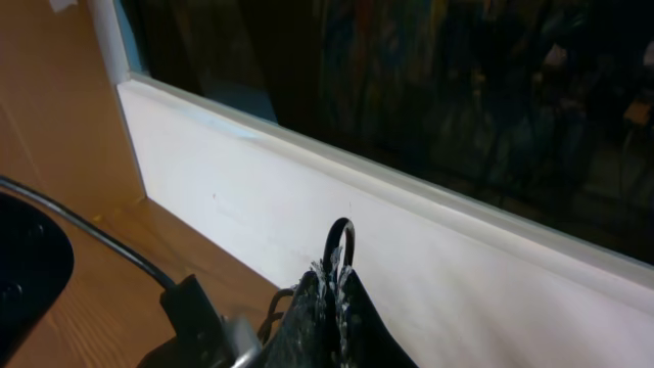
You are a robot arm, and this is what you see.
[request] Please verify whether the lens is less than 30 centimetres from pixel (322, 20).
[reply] No.
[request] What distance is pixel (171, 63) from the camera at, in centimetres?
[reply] 75.3
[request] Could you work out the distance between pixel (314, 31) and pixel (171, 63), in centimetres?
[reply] 41.5
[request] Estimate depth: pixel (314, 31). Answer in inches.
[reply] 20.0
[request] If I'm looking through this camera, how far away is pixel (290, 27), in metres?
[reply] 0.527
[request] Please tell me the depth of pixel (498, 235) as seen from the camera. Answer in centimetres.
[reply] 40.9
